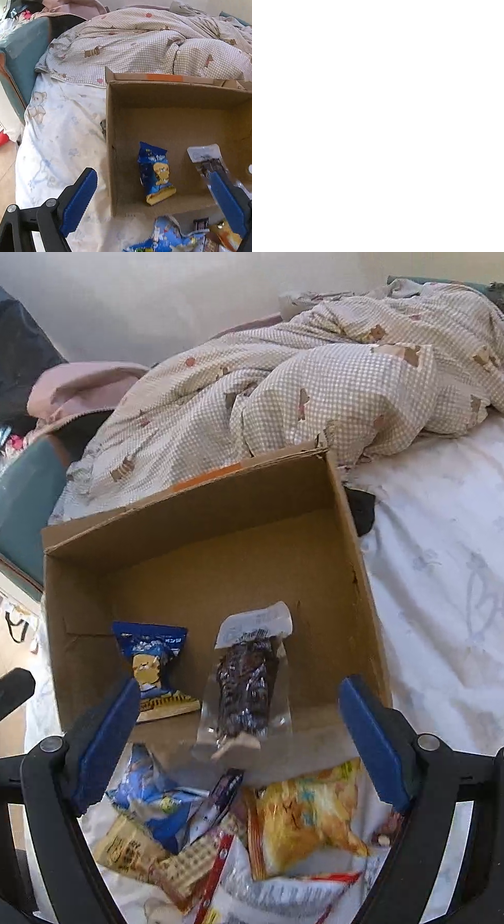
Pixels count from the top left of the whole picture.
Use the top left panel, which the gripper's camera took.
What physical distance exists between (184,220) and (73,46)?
2.188 feet

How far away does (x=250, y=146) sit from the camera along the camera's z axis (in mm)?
242

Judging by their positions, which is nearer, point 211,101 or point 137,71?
point 211,101

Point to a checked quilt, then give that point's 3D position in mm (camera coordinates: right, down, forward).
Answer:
(165, 41), at (124, -288, 465)

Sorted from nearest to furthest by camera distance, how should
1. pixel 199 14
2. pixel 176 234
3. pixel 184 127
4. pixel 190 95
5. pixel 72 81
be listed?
pixel 176 234
pixel 190 95
pixel 184 127
pixel 72 81
pixel 199 14

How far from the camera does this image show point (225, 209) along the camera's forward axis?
0.068 metres

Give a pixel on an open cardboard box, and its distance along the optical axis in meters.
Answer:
[127, 122], 0.301 meters

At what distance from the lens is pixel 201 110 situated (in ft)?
1.020

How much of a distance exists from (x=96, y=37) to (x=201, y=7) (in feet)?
4.888

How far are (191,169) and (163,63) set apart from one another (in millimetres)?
359

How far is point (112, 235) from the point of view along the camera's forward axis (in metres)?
0.215

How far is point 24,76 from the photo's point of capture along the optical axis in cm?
41.3

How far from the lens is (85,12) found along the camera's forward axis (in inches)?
29.10

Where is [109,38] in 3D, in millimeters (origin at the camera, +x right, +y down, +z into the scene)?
(-77, -333, 536)

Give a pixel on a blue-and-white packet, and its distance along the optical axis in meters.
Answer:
(173,242), 0.163 meters

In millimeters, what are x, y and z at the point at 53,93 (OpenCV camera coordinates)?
(-236, -101, 453)

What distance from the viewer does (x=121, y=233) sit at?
219 mm

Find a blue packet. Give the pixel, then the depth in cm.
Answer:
[156,173], 22.9 cm

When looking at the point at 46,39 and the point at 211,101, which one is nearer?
the point at 211,101

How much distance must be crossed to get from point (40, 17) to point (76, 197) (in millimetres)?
819

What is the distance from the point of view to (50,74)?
501 mm
